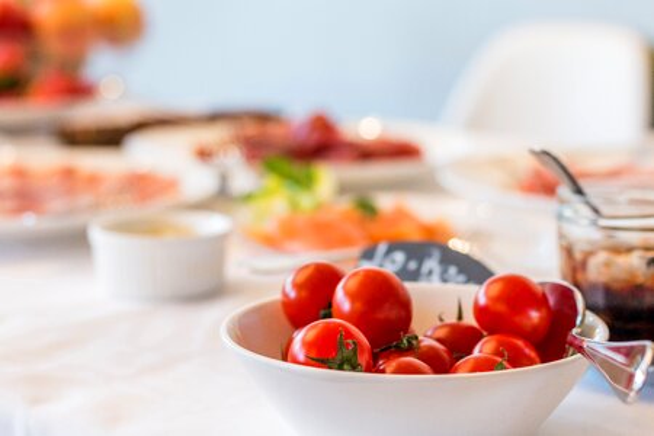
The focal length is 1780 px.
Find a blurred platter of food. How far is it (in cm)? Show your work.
Position in the image: (310, 143)
Edges: (127, 137), (464, 151)
Apparent size = sqrt((464 - 127)^2 + (151 - 137)^2) = 337 px
Actual size: about 25.9 cm
Distance = focal length * actual size / apparent size = 1780 * 25.9 / 337 = 136.8 cm
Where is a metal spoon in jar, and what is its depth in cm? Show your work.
Position in the image: (564, 176)
Edges: (537, 148), (602, 215)
Apparent size = sqrt((602 - 537)^2 + (215 - 148)^2) = 93 px
Actual size: about 4.7 cm
Distance = focal length * actual size / apparent size = 1780 * 4.7 / 93 = 90.0 cm
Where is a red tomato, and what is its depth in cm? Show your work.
Position in the image: (332, 346)
Edges: (291, 342), (371, 350)
Apparent size = sqrt((371 - 291)^2 + (350 - 342)^2) = 80 px
Actual size: about 3.4 cm
Distance = focal length * actual size / apparent size = 1780 * 3.4 / 80 = 75.7 cm
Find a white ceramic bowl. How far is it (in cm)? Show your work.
Position in the image: (160, 255)
Edges: (93, 257), (224, 250)
Apparent size = sqrt((224 - 93)^2 + (257 - 250)^2) = 131 px
Actual size: about 7.3 cm
Distance = focal length * actual size / apparent size = 1780 * 7.3 / 131 = 99.2 cm
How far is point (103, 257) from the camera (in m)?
1.01
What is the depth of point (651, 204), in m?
0.87
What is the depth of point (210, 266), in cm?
100.5
